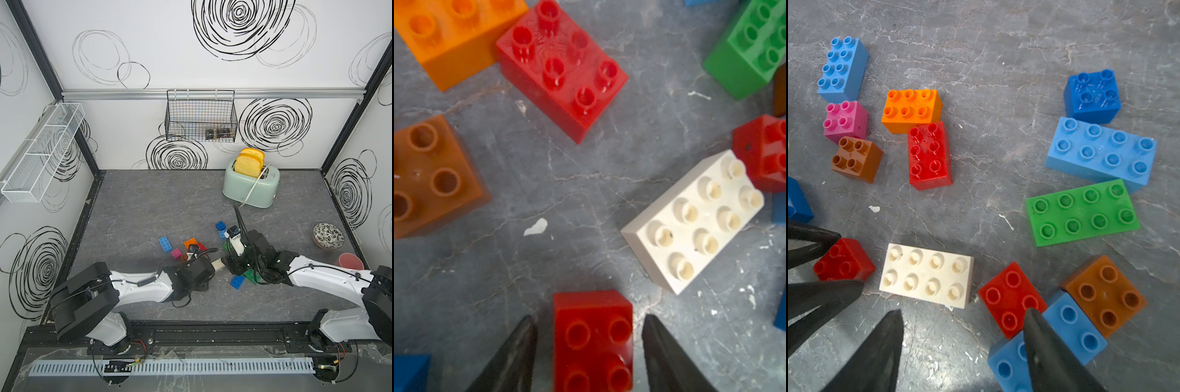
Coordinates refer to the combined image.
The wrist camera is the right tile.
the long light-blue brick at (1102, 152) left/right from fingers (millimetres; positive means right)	96
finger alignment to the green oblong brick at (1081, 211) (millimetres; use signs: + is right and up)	(77, 15)
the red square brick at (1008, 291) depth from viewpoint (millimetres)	142
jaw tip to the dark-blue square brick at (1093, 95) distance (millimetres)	164
